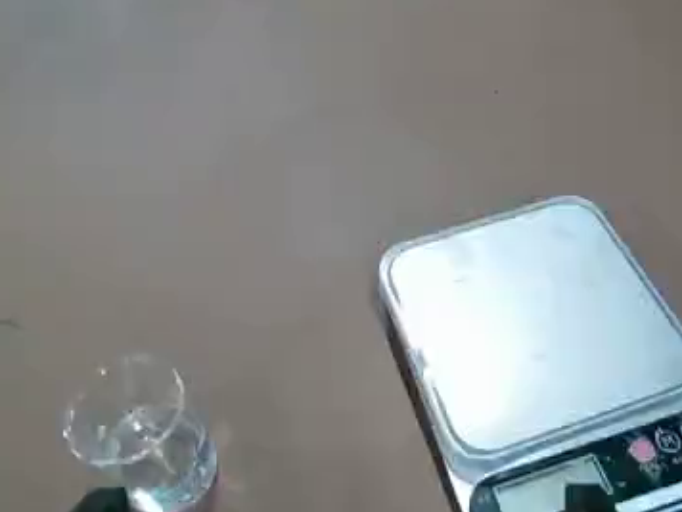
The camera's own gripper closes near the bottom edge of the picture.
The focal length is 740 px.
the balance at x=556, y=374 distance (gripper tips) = 0.247 meters
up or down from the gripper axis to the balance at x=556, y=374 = down
